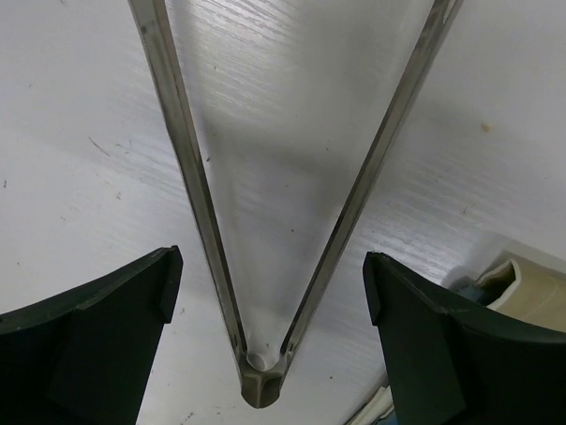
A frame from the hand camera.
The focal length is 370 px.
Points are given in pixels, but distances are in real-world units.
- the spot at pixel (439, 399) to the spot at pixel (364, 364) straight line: 13.3cm.
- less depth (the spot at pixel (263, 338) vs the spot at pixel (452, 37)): The spot at pixel (452, 37).
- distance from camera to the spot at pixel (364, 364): 20.7cm.
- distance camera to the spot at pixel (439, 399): 8.2cm.
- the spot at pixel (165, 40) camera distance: 14.2cm.
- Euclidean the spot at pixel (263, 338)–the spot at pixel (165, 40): 15.5cm.
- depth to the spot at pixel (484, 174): 15.3cm.
